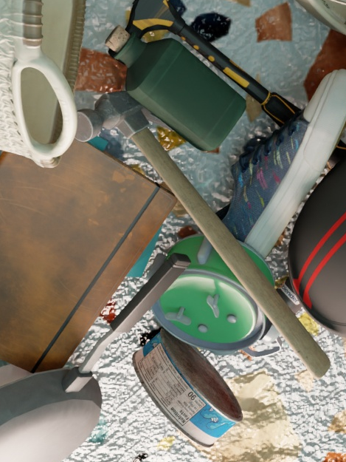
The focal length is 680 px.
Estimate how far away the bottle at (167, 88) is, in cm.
61.0
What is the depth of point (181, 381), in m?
0.706
